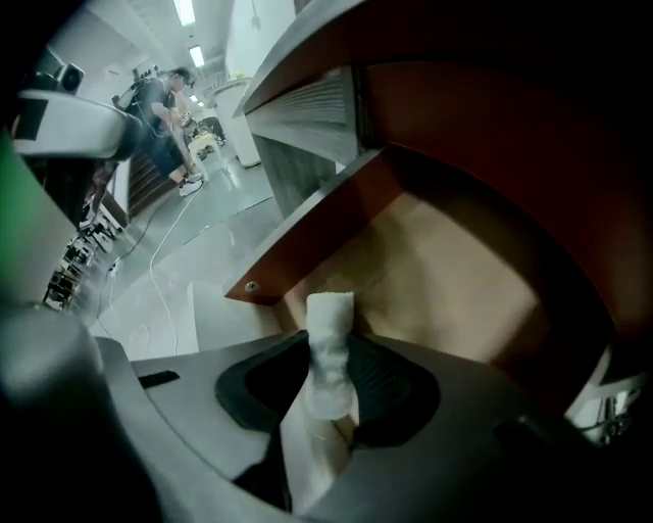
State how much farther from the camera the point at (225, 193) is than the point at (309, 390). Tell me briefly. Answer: Roughly 81.4 cm farther from the camera.
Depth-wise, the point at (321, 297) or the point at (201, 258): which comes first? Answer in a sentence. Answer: It's the point at (321, 297).
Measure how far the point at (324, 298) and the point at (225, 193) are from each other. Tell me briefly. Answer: About 117.8 cm.
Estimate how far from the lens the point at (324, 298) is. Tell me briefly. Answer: 10.0 cm or so.
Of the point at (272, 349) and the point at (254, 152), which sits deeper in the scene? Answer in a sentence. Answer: It would be the point at (254, 152).
